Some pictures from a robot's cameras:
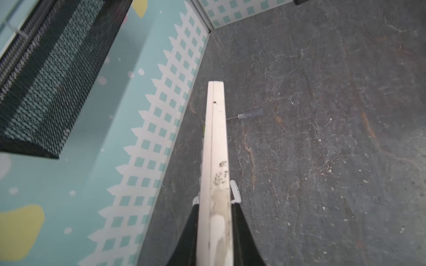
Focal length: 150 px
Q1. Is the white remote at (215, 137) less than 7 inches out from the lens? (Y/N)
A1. Y

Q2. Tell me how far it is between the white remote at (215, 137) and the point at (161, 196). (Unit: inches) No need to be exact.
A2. About 21 inches

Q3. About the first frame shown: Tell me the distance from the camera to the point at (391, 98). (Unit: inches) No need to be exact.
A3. About 12 inches

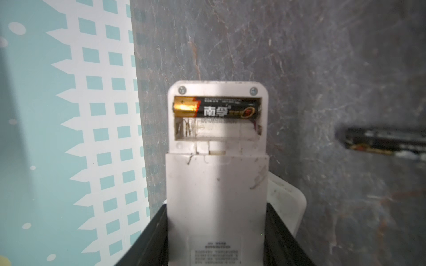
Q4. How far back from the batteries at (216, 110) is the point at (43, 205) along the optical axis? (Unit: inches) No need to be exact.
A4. About 10 inches

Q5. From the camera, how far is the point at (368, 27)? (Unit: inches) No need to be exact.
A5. About 3 inches

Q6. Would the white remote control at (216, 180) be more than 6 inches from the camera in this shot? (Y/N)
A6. N

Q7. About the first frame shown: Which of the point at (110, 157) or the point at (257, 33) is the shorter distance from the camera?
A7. The point at (110, 157)

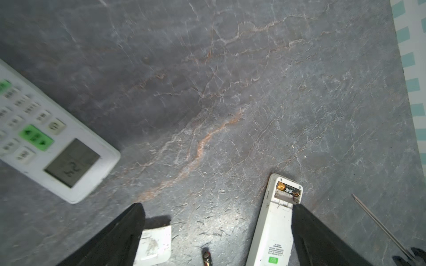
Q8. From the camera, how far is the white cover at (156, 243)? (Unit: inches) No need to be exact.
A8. About 6 inches

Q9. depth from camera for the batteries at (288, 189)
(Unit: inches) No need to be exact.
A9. About 9 inches

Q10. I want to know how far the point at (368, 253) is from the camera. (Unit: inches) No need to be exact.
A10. About 11 inches

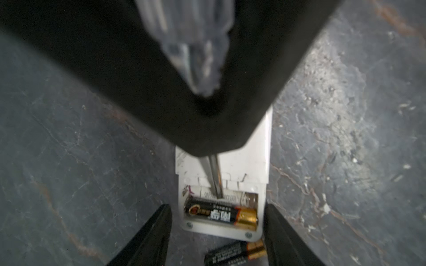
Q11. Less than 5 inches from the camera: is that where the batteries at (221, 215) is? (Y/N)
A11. Y

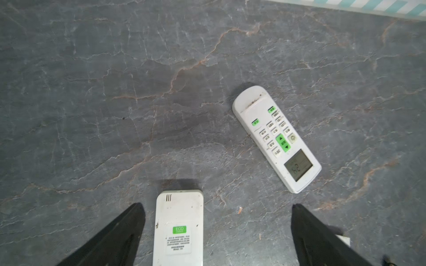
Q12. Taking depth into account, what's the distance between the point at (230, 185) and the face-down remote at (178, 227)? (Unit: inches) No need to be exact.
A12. About 3 inches

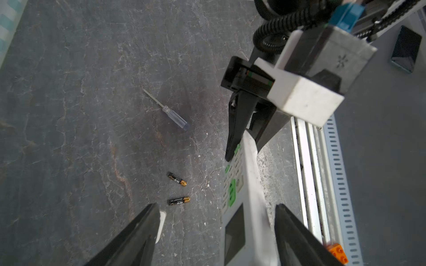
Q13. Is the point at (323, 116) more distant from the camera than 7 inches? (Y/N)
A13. N

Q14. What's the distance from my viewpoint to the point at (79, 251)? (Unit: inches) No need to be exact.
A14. About 11 inches

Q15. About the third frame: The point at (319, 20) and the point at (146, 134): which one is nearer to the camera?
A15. The point at (146, 134)

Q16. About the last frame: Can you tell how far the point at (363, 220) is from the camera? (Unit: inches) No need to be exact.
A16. About 14 inches

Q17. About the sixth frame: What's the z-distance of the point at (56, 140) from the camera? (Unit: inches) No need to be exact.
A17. About 13 inches

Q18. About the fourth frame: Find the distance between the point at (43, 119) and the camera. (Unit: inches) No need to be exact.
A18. About 5 inches

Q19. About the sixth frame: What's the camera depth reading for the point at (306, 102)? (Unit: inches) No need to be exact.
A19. About 3 inches

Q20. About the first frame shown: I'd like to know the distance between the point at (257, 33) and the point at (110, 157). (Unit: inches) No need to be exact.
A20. About 25 inches

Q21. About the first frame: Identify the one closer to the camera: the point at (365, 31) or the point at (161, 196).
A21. The point at (365, 31)

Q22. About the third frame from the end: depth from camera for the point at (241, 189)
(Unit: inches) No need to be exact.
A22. About 3 inches

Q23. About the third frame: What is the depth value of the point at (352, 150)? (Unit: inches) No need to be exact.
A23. About 11 inches

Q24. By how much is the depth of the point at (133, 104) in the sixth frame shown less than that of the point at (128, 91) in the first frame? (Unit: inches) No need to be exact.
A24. 5 inches

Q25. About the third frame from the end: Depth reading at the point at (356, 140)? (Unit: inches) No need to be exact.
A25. About 3 inches

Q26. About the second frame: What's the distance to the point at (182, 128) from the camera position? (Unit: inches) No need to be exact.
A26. About 3 inches

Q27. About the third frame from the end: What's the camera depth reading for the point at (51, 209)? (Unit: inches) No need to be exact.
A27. About 5 inches

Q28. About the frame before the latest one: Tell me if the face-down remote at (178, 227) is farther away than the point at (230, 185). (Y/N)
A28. N

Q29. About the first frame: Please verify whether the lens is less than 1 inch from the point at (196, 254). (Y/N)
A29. N

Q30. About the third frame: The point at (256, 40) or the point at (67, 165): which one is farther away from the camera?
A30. The point at (256, 40)

